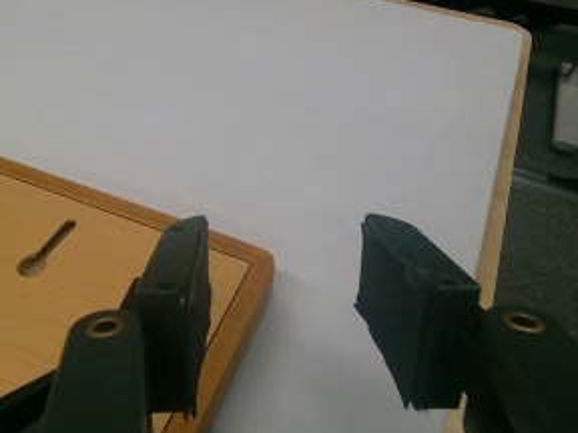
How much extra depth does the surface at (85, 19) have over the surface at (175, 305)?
10.6 inches
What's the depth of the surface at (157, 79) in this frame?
11.4 inches
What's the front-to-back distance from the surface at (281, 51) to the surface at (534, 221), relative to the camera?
35.3 inches
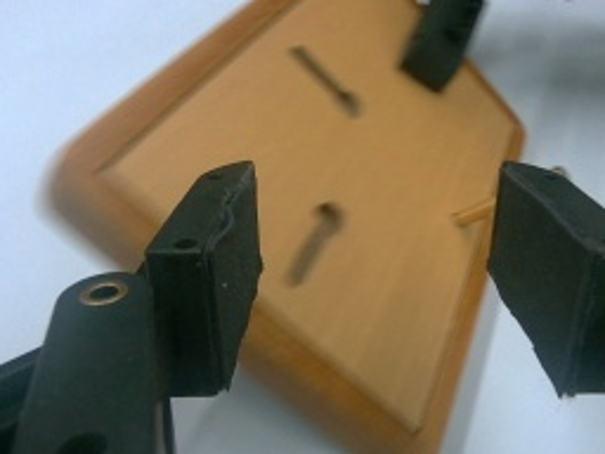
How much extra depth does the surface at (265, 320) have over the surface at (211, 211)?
1.8 inches
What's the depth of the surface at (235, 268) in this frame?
3.6 inches
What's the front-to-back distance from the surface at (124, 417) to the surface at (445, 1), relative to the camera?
6.0 inches
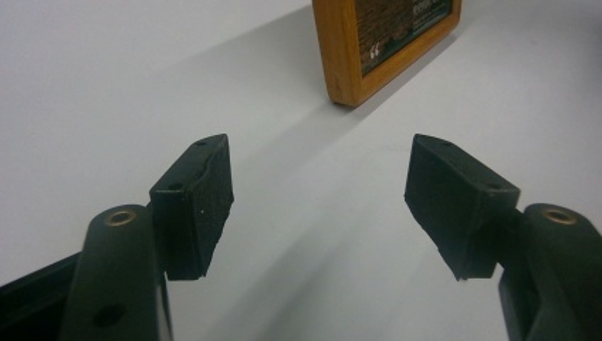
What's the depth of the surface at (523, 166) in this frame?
7.7 inches
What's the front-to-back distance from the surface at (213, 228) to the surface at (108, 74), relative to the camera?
4.1 inches
